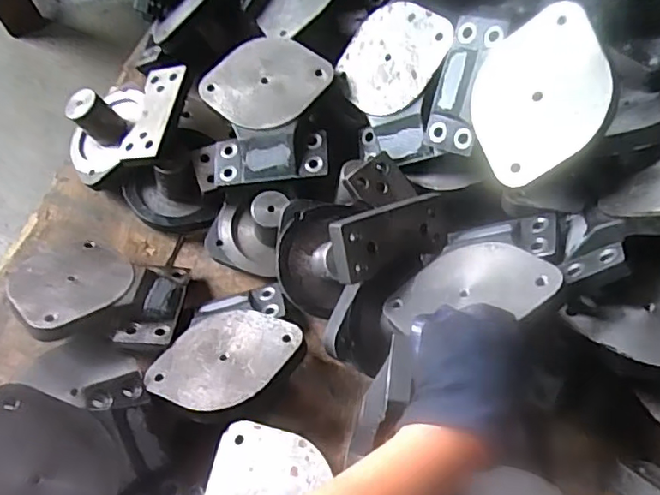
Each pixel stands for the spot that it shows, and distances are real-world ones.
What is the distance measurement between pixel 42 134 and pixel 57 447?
2.080 feet

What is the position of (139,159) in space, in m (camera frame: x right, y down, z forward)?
(-0.234, -0.108, 0.714)

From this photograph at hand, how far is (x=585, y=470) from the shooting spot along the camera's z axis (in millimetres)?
581

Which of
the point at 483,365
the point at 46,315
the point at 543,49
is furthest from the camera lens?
the point at 46,315

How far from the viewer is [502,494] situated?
1.687ft

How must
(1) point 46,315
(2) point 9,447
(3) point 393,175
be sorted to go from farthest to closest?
(3) point 393,175 > (1) point 46,315 > (2) point 9,447

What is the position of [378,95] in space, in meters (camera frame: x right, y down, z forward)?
(0.058, -0.181, 0.693)

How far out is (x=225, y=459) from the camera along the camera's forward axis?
1.838 ft

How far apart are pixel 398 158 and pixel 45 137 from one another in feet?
2.052

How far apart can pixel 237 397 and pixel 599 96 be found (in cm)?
43.9

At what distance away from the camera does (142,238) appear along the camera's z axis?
0.768m

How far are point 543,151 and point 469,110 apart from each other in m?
0.090

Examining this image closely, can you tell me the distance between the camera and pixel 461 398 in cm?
40.4

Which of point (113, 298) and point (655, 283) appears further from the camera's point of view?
point (113, 298)

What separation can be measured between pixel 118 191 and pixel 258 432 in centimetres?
39.0

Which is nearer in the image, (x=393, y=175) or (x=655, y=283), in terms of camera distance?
(x=655, y=283)

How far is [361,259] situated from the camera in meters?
0.575

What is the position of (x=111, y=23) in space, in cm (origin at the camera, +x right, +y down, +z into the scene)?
(-40.1, -41.2, 106.6)

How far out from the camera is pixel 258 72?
0.732 m

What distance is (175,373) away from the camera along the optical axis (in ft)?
2.011

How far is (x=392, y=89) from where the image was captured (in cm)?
68.1

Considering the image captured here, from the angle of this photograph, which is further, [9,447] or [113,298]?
[113,298]

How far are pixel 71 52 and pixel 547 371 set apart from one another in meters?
0.939
